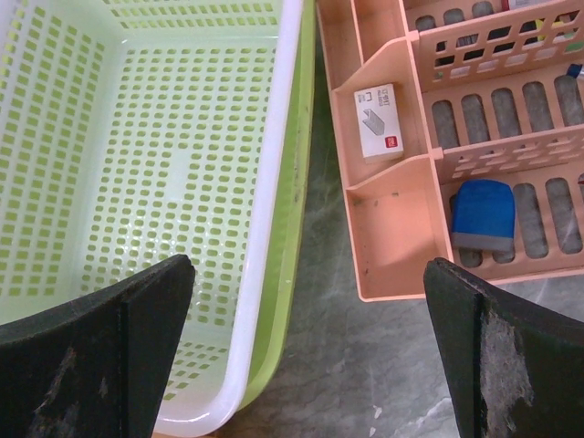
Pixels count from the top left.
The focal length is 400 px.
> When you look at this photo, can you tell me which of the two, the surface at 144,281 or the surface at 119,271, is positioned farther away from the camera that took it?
The surface at 119,271
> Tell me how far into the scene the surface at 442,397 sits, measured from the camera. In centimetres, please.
29 centimeters
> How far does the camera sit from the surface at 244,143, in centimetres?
36 centimeters
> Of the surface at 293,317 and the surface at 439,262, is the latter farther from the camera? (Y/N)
N
